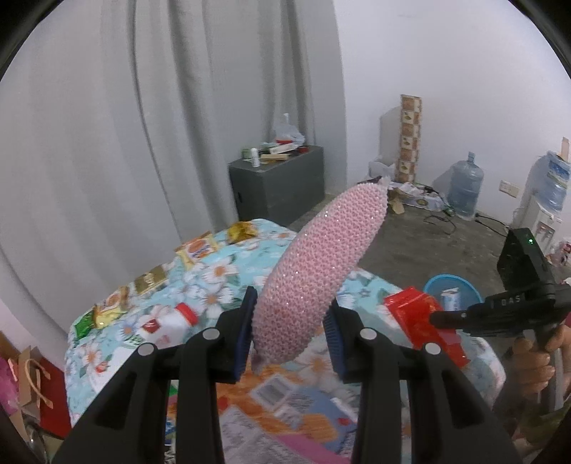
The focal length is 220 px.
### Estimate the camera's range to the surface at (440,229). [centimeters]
The estimated depth of the surface at (440,229) from the camera is 117.7 cm.

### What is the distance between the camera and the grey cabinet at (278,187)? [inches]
The estimated depth of the grey cabinet at (278,187) from the camera is 46.5 in.

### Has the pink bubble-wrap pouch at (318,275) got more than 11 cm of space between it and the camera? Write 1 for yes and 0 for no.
0

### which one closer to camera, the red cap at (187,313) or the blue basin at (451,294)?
From the camera's viewpoint, the closer of the red cap at (187,313) and the blue basin at (451,294) is the red cap.

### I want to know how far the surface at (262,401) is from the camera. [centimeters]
The depth of the surface at (262,401) is 17.8 cm.

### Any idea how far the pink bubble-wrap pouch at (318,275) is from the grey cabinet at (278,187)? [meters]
The Euclidean distance from the pink bubble-wrap pouch at (318,275) to the grey cabinet at (278,187) measures 1.137 m.

